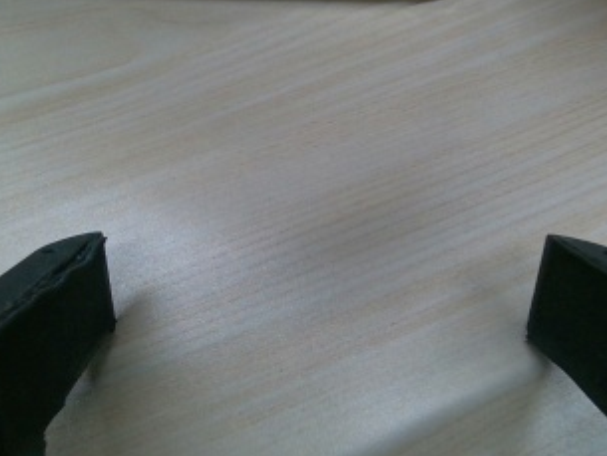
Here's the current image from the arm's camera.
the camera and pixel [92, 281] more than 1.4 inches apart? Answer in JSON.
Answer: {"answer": true}
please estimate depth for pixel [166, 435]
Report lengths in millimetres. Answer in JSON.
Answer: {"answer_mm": 88}
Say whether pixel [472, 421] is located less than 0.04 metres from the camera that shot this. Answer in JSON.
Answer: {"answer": false}
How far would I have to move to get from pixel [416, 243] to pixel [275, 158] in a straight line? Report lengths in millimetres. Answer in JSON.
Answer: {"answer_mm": 44}
